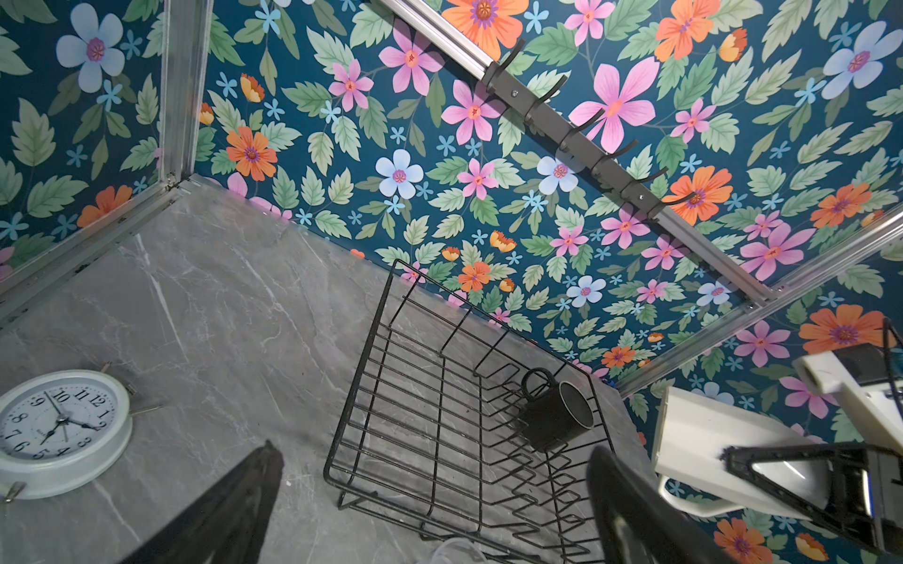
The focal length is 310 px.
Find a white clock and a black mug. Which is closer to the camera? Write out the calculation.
White clock: pixel (59, 428), depth ≈ 25.9 cm
Black mug: pixel (556, 414), depth ≈ 51.2 cm
Depths: 25.9 < 51.2
Closer to the camera: white clock
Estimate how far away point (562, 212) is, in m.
0.64
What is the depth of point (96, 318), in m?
0.35
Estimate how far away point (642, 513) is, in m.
0.07
